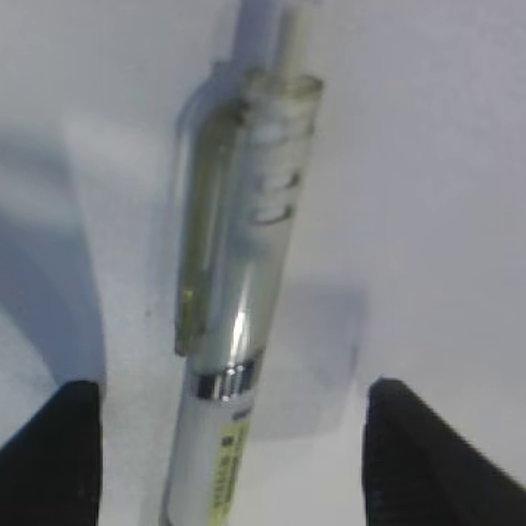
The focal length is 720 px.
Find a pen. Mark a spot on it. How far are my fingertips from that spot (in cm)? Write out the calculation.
Where the fingertips would meet: pixel (233, 433), depth: about 12.0 cm
Pen: pixel (253, 143), depth: about 9.4 cm
Ahead = object depth - fingertip depth = 9.4 - 12.0 = -2.6 cm
Right of the fingertips: about 0.2 cm
Down from the fingertips: about -4.5 cm
Straight-line distance = sqrt(ahead^2 + right^2 + down^2) = sqrt((-2.6)^2 + 0.2^2 + (-4.5)^2) = 5.2 cm
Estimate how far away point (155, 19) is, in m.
0.10
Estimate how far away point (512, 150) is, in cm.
10.7
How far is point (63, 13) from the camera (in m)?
0.09
